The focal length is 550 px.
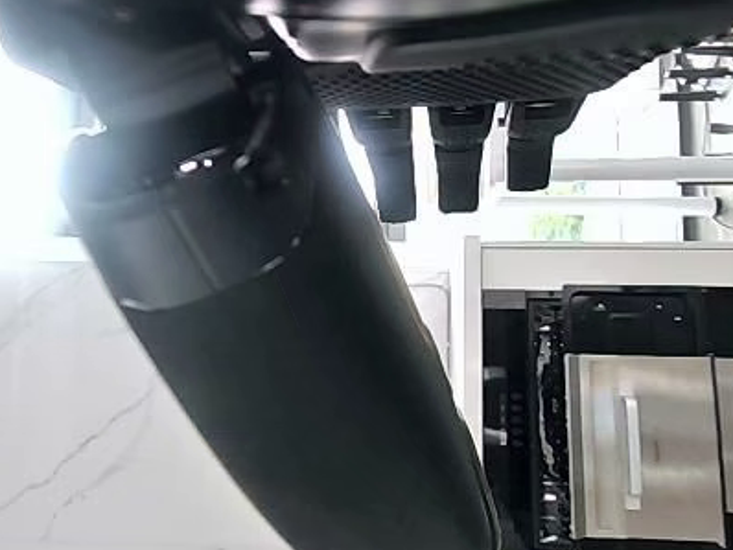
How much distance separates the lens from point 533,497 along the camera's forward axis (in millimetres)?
1142

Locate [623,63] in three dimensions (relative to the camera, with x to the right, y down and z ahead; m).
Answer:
(0.034, -0.028, 0.070)

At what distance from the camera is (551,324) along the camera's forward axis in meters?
1.171

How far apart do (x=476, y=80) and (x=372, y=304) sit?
0.038m

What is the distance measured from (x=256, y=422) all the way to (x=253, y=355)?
10 mm

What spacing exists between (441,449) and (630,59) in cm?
5.9

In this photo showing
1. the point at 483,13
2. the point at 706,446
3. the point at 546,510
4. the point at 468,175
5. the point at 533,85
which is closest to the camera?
the point at 483,13

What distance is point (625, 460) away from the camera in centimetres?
88.5

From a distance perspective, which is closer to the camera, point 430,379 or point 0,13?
point 0,13

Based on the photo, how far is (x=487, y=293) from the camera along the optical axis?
121.1 cm

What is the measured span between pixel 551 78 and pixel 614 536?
0.984 metres

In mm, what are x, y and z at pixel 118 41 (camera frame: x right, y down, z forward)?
(-23, -22, 53)

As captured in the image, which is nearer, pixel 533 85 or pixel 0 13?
pixel 0 13

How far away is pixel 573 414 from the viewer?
2.976ft

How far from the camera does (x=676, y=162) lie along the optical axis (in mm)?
1180

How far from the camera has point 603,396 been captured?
2.970ft

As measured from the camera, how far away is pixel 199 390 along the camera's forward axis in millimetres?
69

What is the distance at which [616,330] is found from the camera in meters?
0.957

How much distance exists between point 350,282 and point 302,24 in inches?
1.15

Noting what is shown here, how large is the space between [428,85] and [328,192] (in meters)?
0.031

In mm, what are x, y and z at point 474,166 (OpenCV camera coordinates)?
(32, -32, 158)

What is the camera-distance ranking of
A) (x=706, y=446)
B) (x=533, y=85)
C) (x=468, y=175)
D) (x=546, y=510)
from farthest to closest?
1. (x=546, y=510)
2. (x=706, y=446)
3. (x=468, y=175)
4. (x=533, y=85)

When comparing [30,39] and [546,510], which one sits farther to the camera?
[546,510]
